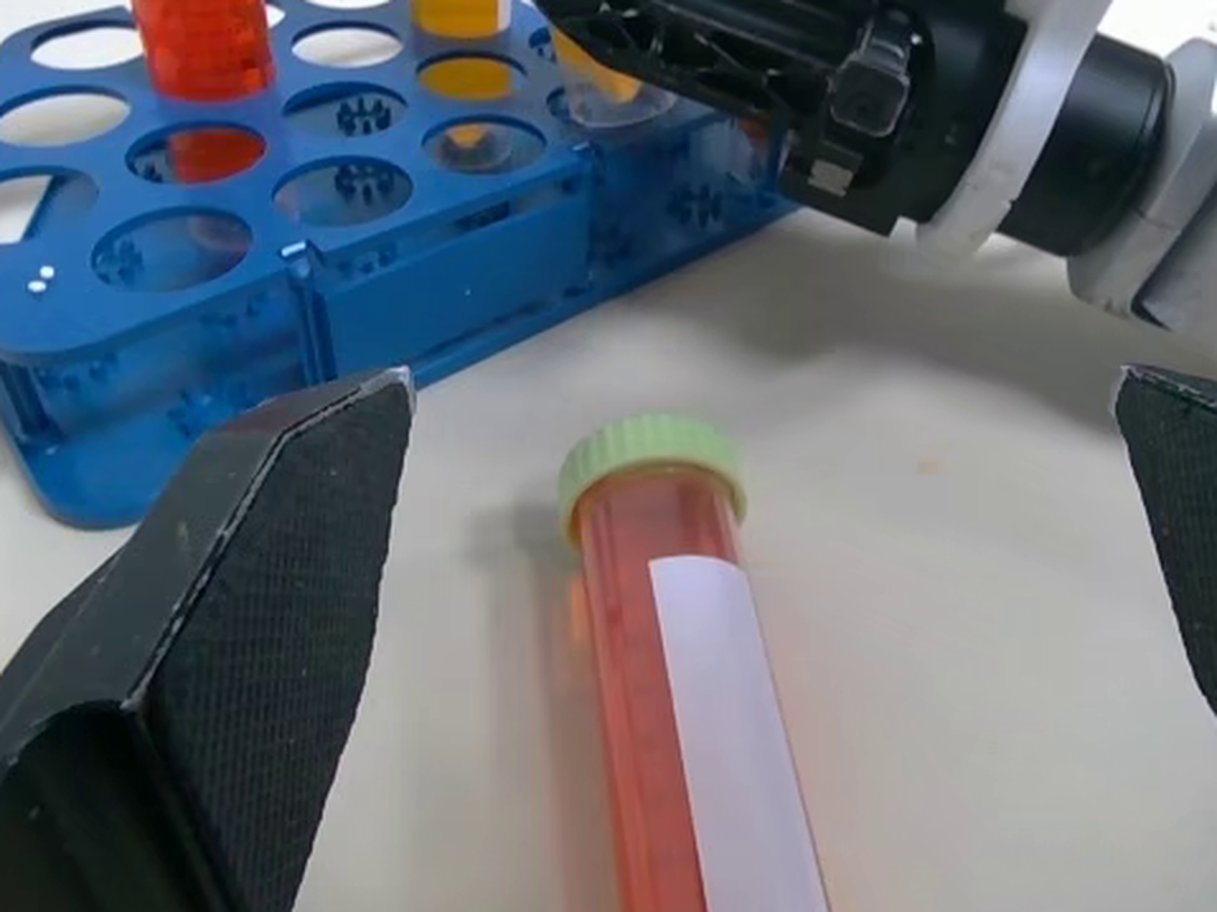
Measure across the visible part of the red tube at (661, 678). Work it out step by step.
True span ≈ 2.7 cm
Opposite edges: (598, 688), (767, 663)
Span in pixels = √((767 - 598)² + (688 - 663)²) = 171 px
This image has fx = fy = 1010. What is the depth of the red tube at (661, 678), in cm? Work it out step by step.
Distance from the camera = focal length · true span / span in pixels = 1010 · 2.7 / 171 = 15.9 cm
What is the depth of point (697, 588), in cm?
16.6
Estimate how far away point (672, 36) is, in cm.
20.6
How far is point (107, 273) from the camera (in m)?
0.19
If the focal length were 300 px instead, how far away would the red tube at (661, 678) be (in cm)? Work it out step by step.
Distance from the camera = focal length · true span / span in pixels = 300 · 2.7 / 171 = 4.7 cm
